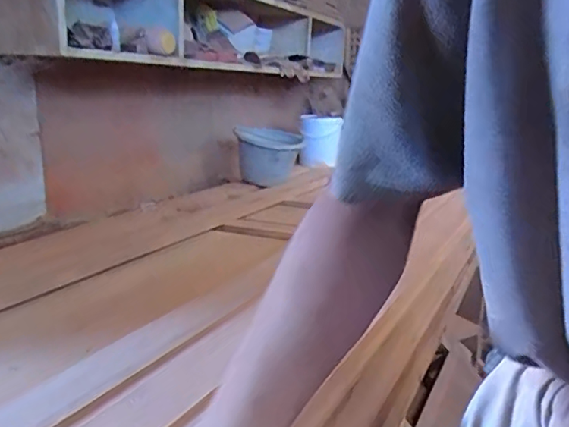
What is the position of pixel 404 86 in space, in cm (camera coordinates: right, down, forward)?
(6.7, -7.1, 28.6)

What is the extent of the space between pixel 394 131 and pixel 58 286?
724 mm

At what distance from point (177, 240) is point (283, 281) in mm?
797

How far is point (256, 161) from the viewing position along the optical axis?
64.84 inches

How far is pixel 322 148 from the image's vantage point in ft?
6.542

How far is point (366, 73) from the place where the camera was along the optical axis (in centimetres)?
29.4

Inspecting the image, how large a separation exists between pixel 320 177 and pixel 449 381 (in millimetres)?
746

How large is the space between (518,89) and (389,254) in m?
0.153

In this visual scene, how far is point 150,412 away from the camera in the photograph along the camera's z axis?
47.2cm

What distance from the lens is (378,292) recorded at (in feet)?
1.205

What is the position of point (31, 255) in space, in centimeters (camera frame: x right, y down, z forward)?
(-49.4, 8.2, 100.7)

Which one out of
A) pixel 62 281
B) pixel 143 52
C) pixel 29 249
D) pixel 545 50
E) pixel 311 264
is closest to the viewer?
pixel 545 50

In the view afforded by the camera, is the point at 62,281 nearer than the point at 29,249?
Yes

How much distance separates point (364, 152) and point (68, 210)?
132.3 centimetres

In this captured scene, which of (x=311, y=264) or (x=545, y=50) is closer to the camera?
(x=545, y=50)

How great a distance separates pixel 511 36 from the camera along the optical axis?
242 mm

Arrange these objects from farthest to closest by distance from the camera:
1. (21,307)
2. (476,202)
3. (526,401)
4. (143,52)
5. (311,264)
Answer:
(143,52) → (21,307) → (526,401) → (311,264) → (476,202)

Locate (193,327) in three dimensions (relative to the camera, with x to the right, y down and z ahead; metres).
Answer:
(-0.113, 0.142, 0.641)

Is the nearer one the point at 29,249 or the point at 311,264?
the point at 311,264

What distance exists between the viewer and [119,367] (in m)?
0.551

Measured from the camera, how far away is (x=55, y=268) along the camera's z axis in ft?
2.989

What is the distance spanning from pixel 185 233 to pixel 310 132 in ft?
3.136

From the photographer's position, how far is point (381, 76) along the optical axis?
0.285 metres
